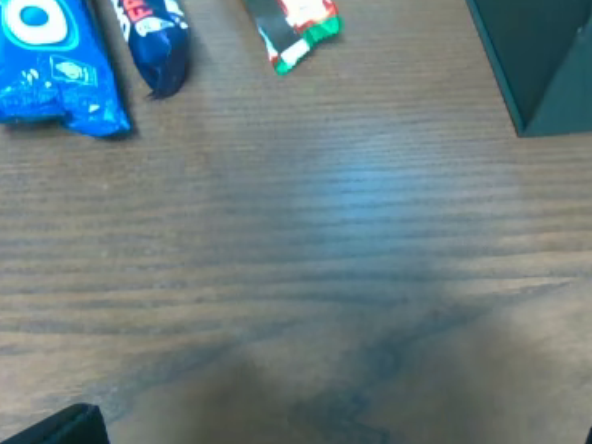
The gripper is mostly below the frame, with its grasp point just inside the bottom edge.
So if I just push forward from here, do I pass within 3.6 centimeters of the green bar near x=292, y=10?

no

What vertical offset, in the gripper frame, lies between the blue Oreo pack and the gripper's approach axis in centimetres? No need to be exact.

6 centimeters up

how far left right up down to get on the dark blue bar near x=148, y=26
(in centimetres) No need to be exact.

8 centimeters to the left / 6 centimeters up

